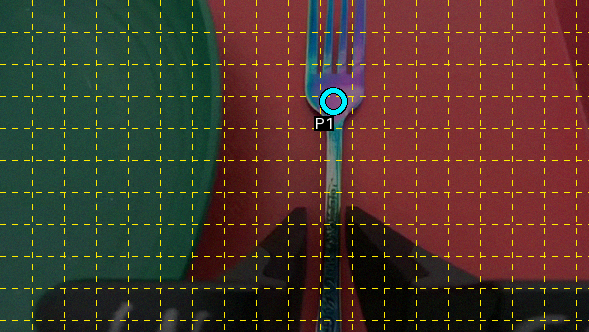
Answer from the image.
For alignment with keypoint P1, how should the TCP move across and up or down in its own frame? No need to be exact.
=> 0 cm right / 4 cm up
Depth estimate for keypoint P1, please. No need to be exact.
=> 12 cm
